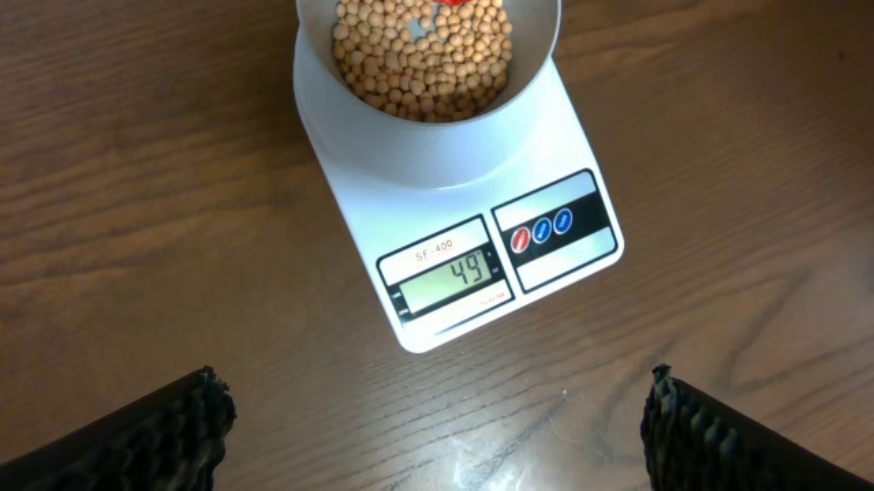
With a tolerance of 0.02 m, is the gripper pointed at the white scale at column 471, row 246? Answer yes or no. Answer: no
With a tolerance of 0.04 m, is the gripper pointed at the display? Answer yes or no. Answer: no
How far forward along the gripper's axis does the white scale sit relative to the gripper's fingertips? Answer: around 0.162 m
Tell me how far into the scene the display sits, measured from the camera. Answer: around 0.260 m
